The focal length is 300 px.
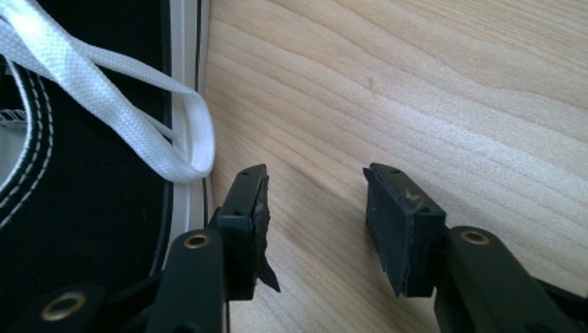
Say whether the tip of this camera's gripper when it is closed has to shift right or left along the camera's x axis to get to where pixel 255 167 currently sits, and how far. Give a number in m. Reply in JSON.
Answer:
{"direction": "left", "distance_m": 0.021}

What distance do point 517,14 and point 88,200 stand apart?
0.533 feet

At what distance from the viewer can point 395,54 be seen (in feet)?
0.41

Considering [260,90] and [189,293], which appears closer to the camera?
[189,293]

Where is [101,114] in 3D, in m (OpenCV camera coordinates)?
(-0.048, -0.013, 0.076)

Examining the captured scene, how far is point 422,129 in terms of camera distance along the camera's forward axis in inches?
4.56

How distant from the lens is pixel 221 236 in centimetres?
6.9

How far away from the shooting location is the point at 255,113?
13.4 cm

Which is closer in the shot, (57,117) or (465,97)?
(57,117)

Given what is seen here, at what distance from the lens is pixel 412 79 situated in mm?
121

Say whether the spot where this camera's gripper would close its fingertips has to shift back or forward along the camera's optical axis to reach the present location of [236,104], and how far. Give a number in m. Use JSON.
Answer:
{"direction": "forward", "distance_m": 0.025}

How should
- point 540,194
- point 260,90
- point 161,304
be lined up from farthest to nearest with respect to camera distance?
1. point 260,90
2. point 540,194
3. point 161,304

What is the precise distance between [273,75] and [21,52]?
8.7cm

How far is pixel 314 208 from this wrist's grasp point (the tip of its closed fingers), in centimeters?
1.2

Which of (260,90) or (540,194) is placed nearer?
(540,194)

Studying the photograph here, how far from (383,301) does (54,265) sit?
0.323ft

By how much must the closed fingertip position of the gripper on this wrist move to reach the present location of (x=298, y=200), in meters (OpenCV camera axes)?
(-0.007, 0.007, 0.008)

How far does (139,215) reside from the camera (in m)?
0.09

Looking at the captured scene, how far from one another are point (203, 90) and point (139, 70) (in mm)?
49

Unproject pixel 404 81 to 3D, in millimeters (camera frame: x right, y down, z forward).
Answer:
(45, -34, 122)

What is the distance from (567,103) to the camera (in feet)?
0.35

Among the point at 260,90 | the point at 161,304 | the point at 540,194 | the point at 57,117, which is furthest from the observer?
the point at 260,90

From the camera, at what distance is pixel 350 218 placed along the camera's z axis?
115 mm

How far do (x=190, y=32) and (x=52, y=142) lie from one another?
0.249 feet

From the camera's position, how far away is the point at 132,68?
9.1 cm

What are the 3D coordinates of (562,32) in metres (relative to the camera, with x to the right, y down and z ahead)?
(0.100, -0.050, 0.112)
